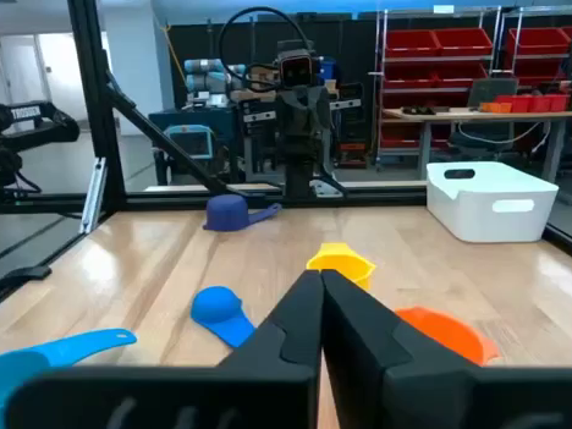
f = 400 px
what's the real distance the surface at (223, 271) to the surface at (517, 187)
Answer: About 42.8 centimetres.
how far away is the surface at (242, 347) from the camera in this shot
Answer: About 6.4 centimetres.
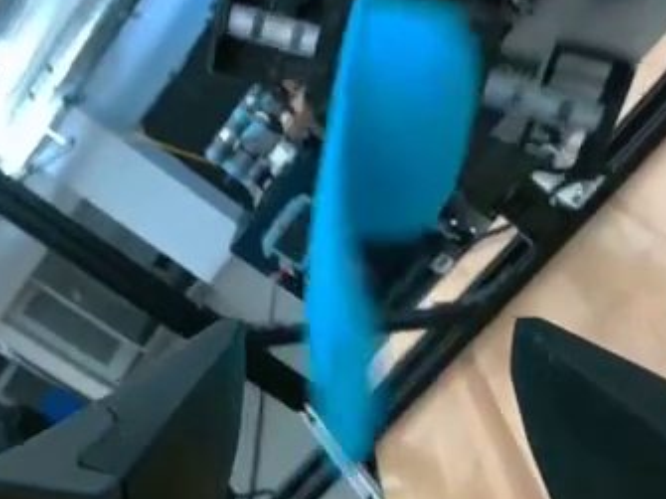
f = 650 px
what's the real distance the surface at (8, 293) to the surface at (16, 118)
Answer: About 136.4 centimetres.
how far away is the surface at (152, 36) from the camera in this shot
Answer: About 491.8 centimetres.
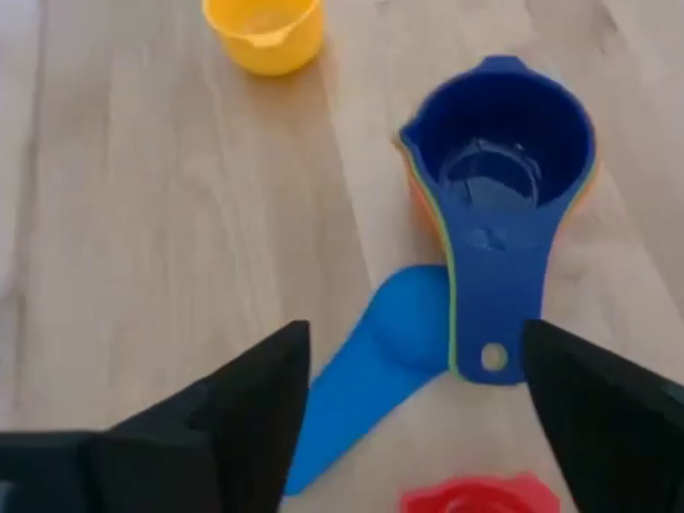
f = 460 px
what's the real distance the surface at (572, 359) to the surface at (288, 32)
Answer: About 24.0 centimetres.
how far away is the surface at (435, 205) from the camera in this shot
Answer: About 18.0 centimetres.
